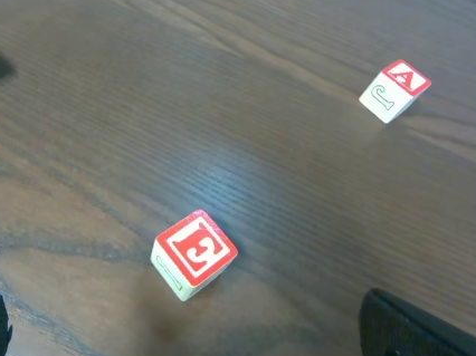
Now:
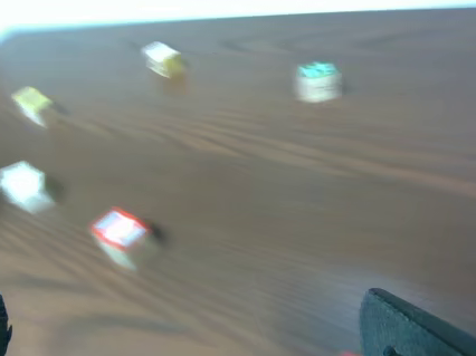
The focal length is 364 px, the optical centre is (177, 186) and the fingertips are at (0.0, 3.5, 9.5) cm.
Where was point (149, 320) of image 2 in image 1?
out of view
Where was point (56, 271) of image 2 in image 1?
out of view
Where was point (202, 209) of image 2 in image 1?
[65, 51]
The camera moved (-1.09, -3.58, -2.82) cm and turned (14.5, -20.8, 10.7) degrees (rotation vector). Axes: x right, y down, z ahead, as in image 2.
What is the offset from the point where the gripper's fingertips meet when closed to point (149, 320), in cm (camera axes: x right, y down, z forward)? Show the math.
Match in image 1: out of view, so can't triangulate
Depth by eye ≈ 26.4 cm
Right of the camera = (x - centre x) × depth / focal length = (149 - 177) × 26.4 / 364 = -2.0 cm
Down from the camera = (y - centre y) × depth / focal length = (320 - 186) × 26.4 / 364 = 9.7 cm
Offset = (right, down, depth) - fingertips = (-2.0, 9.7, 26.4) - (0.0, 3.5, 9.5) = (-2.0, 6.2, 16.9) cm
Between the fingers? no
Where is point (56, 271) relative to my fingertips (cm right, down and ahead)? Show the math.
Match in image 1: out of view, so can't triangulate
Depth by eye ≈ 31.9 cm
Right of the camera = (x - centre x) × depth / focal length = (56 - 177) × 31.9 / 364 = -10.6 cm
Down from the camera = (y - centre y) × depth / focal length = (271 - 186) × 31.9 / 364 = 7.4 cm
Offset = (right, down, depth) - fingertips = (-10.6, 7.4, 31.9) - (0.0, 3.5, 9.5) = (-10.6, 3.9, 22.4) cm
Between the fingers? no
